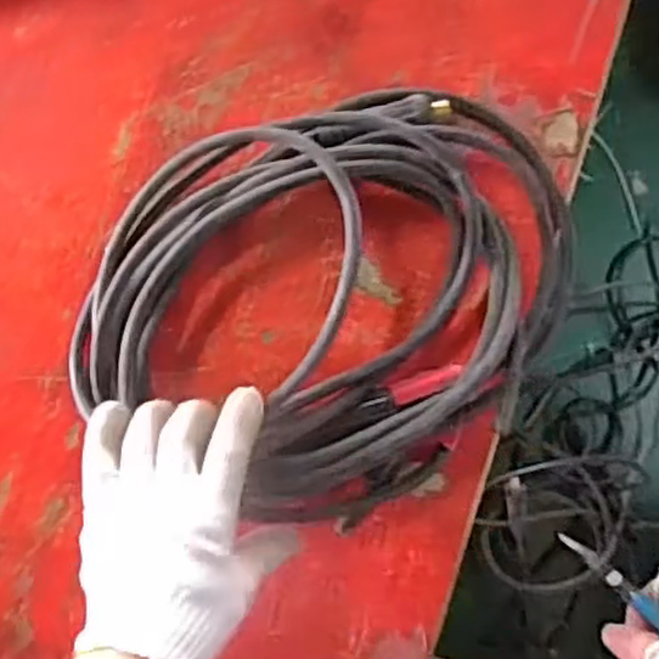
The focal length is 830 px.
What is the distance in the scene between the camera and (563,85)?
0.67 m

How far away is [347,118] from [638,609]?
37.6 centimetres

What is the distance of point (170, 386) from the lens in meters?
0.62

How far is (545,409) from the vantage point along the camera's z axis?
4.886 ft

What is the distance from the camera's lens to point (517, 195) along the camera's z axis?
638 millimetres

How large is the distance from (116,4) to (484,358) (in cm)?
38.6

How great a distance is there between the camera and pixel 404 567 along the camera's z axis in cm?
64.0

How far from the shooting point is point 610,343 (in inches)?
59.36

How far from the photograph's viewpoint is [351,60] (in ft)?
2.12

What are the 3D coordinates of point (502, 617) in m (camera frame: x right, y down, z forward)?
(0.261, 0.457, 1.463)

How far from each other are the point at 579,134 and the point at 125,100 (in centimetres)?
34.9

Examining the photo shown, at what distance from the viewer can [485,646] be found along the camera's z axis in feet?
4.79

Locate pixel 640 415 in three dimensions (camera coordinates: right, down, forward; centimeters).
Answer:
(48.9, 13.0, 149.3)

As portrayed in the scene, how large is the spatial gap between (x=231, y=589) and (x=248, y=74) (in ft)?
1.23

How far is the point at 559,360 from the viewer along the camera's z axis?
1500 millimetres

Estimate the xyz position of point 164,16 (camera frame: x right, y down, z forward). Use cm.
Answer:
(-13.2, -24.9, 62.1)
